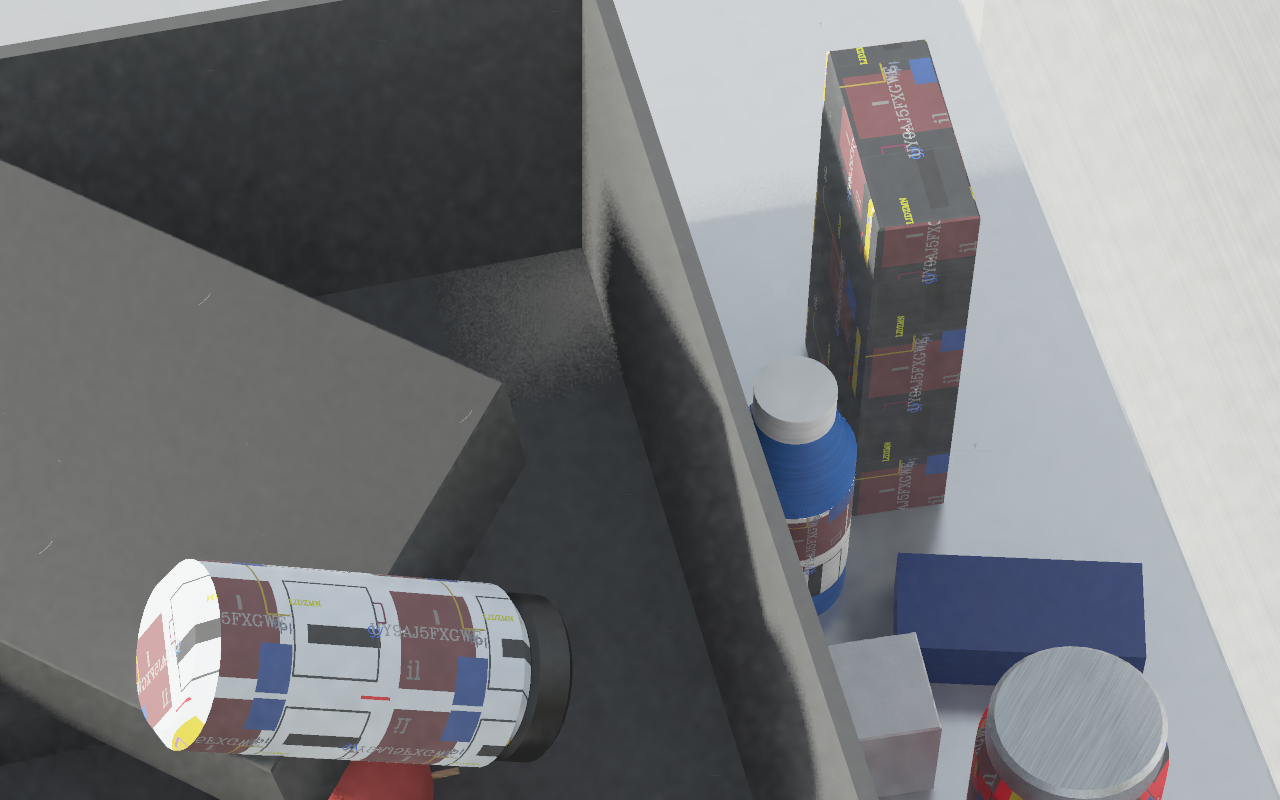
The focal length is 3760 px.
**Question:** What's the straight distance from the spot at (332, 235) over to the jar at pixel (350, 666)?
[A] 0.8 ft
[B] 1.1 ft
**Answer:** [B] 1.1 ft

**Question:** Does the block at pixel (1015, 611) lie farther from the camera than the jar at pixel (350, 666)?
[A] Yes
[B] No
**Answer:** [A] Yes

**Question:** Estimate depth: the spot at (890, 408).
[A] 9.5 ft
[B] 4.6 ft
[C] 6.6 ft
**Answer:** [B] 4.6 ft

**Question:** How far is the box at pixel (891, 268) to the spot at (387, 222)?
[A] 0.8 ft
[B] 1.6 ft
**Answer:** [A] 0.8 ft

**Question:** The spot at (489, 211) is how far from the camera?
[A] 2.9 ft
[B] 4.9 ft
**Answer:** [B] 4.9 ft

